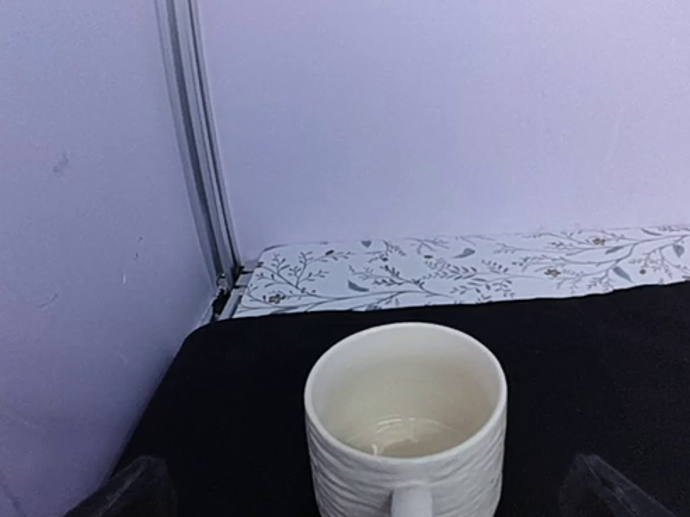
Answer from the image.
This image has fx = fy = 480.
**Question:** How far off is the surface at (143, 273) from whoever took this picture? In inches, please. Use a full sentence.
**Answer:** Relative to the camera, the surface at (143, 273) sits at a depth of 15.0 inches.

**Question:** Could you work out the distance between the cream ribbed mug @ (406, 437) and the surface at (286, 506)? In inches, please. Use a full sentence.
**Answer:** The distance from the cream ribbed mug @ (406, 437) to the surface at (286, 506) is 3.1 inches.

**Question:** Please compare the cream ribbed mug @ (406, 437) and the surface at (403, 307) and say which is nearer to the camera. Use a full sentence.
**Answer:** Of the surface at (403, 307) and the cream ribbed mug @ (406, 437), the one nearer the lens is the cream ribbed mug @ (406, 437).

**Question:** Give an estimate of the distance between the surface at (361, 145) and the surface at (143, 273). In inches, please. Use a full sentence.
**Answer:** The 3D distance between the surface at (361, 145) and the surface at (143, 273) comes to 9.6 inches.

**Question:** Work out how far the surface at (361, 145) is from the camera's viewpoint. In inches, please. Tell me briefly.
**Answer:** The depth at the surface at (361, 145) is 18.5 inches.

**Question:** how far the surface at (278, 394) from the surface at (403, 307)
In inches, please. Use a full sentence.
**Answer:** In the real scene, the surface at (278, 394) and the surface at (403, 307) are separated by 5.3 inches, point to point.

